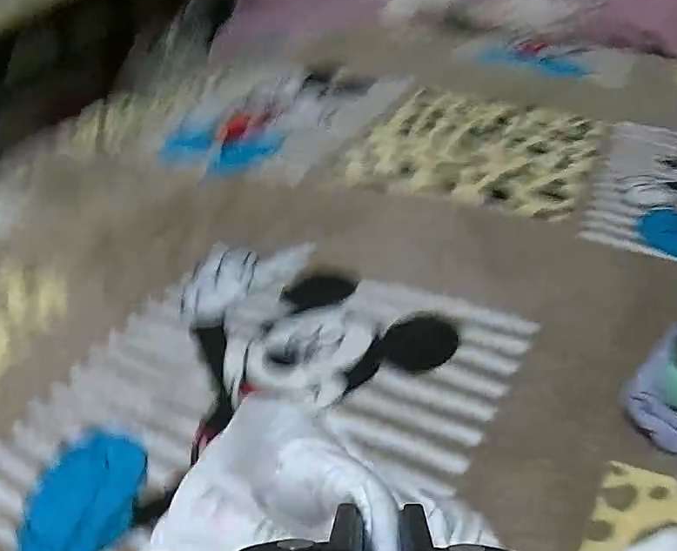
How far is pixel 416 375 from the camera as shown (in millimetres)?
441

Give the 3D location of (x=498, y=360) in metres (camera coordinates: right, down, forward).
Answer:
(0.113, 0.059, 0.445)

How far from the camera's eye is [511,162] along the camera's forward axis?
2.337 feet

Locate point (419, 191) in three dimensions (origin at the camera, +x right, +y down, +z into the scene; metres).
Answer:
(0.083, -0.087, 0.665)

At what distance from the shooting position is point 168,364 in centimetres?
47.8

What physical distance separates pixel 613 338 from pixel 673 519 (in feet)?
0.538

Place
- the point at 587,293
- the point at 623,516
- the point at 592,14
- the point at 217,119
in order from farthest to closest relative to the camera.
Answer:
the point at 592,14
the point at 217,119
the point at 587,293
the point at 623,516

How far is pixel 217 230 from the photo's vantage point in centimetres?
63.6

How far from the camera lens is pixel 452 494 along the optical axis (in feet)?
1.178

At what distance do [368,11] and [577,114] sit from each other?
2.058ft

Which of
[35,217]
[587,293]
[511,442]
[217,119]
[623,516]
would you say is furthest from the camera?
[217,119]

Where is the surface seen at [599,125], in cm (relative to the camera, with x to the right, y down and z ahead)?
(34.0, -20.7, 79.5)

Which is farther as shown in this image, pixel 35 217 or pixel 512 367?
pixel 35 217

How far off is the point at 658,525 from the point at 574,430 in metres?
0.086

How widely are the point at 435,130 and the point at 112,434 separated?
551mm

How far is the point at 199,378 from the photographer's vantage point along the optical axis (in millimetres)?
462

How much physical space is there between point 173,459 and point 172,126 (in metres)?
0.613

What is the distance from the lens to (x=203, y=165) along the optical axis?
767mm

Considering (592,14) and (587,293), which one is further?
(592,14)

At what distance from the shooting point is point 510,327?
0.474 meters

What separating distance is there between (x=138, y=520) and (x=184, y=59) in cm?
147.9

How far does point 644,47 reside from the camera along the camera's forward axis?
1077 millimetres
